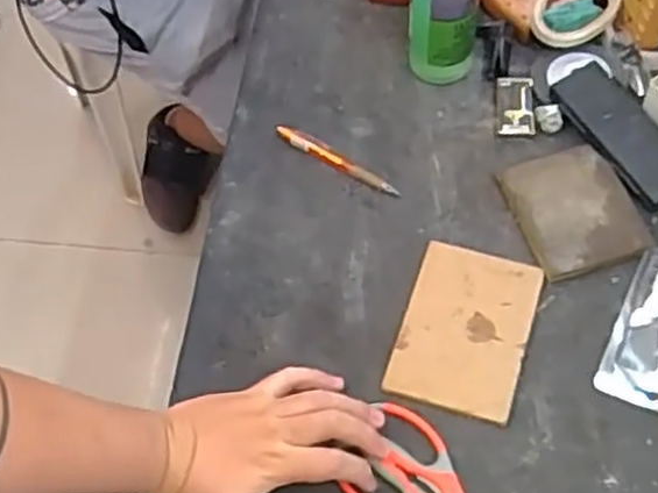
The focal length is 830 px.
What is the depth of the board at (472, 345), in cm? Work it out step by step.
Opposite edges: (486, 253), (443, 409)
True span ≈ 13.7 cm
Span in the image = √((486 - 443)² + (409 - 253)²) = 162 px
Distance from the camera = focal length × true span / span in the image = 830 × 13.7 / 162 = 70.2 cm
